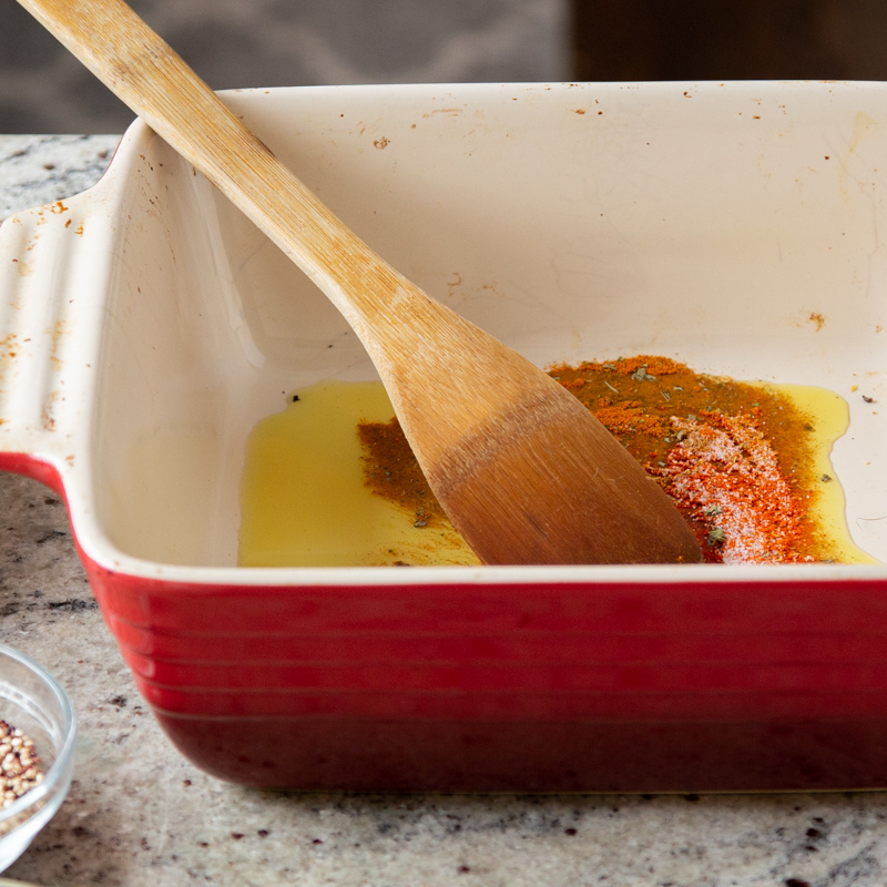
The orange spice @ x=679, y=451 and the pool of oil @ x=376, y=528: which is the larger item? the pool of oil
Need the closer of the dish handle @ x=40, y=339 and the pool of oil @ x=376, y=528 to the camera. the dish handle
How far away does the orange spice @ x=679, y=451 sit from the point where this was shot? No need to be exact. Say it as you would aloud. fifty-five centimetres
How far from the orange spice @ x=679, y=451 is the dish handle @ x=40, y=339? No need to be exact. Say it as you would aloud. eighteen centimetres
